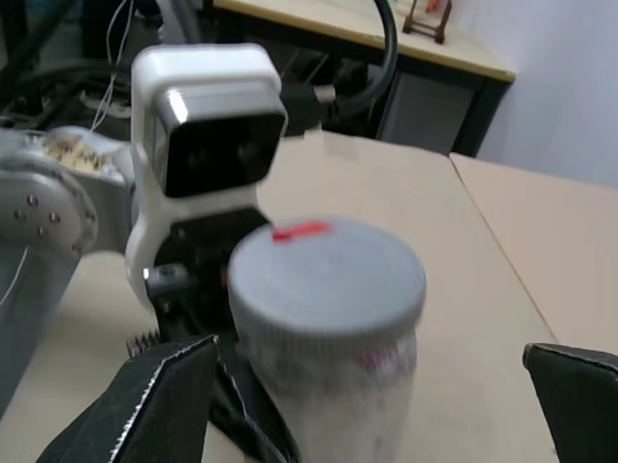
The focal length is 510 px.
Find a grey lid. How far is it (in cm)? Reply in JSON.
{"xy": [317, 285], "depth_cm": 13.8}
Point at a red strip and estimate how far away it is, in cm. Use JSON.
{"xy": [311, 228], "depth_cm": 15.7}
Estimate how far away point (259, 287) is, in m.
0.137
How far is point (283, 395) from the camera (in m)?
0.146
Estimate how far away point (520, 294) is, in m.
0.497
